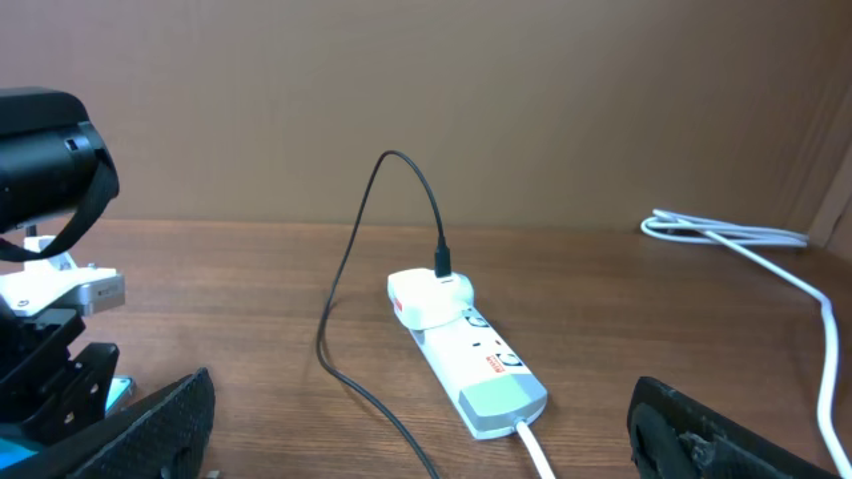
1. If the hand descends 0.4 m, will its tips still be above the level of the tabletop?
No
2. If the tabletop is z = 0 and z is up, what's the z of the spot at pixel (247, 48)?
Relative to the tabletop, the height of the spot at pixel (247, 48) is 0.241 m.
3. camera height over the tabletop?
The camera is 0.255 m above the tabletop.
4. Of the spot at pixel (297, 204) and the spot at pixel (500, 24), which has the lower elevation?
The one that's lower is the spot at pixel (297, 204).
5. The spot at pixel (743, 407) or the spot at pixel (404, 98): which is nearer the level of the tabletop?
The one that's lower is the spot at pixel (743, 407).
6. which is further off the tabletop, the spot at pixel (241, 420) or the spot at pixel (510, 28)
Of the spot at pixel (241, 420) and the spot at pixel (510, 28), the spot at pixel (510, 28) is higher.
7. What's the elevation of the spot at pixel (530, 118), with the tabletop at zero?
The spot at pixel (530, 118) is 0.161 m above the tabletop.
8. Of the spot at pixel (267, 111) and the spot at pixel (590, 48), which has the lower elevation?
The one that's lower is the spot at pixel (267, 111).
